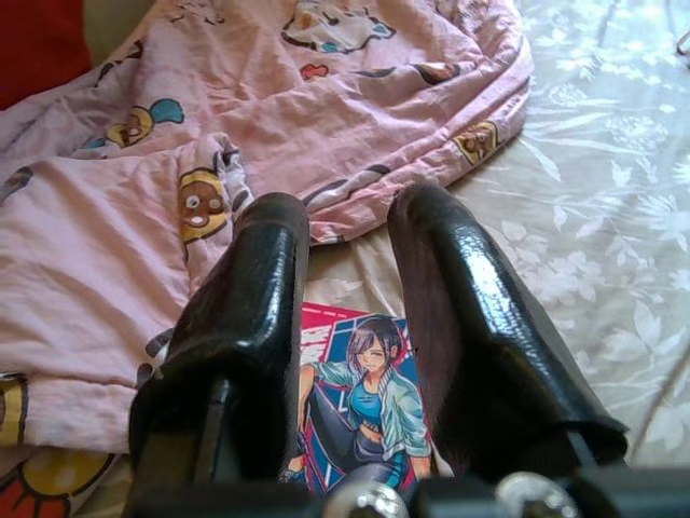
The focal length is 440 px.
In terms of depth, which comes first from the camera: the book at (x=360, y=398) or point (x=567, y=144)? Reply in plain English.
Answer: The book at (x=360, y=398) is nearer.
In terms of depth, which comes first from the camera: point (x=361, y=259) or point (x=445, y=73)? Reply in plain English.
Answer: Point (x=361, y=259) is nearer.
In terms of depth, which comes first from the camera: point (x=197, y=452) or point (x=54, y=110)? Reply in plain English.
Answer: Point (x=197, y=452) is nearer.
